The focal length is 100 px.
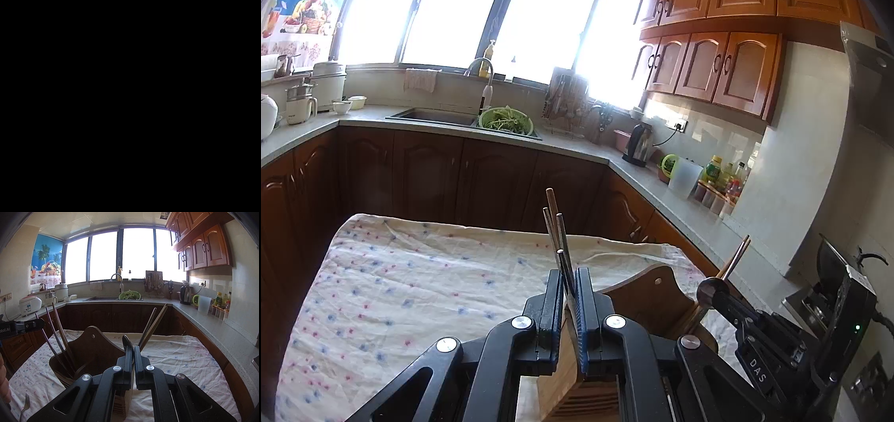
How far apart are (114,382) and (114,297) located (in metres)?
1.501

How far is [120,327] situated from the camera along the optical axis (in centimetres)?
124.8

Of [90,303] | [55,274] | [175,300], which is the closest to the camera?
[90,303]

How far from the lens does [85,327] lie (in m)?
1.294

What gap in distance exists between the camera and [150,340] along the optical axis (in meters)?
0.429

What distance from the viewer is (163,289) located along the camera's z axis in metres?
1.379

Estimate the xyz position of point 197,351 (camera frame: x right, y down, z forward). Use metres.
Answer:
(0.284, 0.122, 0.347)

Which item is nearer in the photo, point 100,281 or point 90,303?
point 90,303

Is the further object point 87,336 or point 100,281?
point 100,281

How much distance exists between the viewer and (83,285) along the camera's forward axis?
1631mm

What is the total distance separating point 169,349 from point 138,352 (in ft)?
1.056

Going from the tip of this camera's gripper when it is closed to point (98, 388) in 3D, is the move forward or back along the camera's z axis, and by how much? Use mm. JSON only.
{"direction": "back", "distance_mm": 75}

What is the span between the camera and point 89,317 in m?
1.230

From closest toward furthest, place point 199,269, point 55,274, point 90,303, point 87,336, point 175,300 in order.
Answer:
point 87,336
point 199,269
point 90,303
point 175,300
point 55,274

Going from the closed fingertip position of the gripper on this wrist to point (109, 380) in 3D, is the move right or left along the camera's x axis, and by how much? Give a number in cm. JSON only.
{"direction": "left", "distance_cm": 1.7}

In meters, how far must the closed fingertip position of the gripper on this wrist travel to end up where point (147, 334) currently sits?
0.030

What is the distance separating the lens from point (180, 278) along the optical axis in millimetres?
1578

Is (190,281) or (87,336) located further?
(190,281)

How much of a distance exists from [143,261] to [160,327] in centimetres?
124.1

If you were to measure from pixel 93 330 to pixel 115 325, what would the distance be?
1.101 m

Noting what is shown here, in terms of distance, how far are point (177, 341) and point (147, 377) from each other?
399 millimetres

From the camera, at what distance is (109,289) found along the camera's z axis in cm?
160.5

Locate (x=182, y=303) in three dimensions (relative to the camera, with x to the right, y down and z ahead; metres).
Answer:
(0.630, -0.238, 1.116)

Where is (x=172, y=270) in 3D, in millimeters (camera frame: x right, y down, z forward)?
(764, -974, 1557)

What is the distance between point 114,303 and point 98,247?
1.435m

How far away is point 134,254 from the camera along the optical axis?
153.6 cm

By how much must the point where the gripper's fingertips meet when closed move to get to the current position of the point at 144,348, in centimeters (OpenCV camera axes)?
(5.3, 6.8, 26.4)
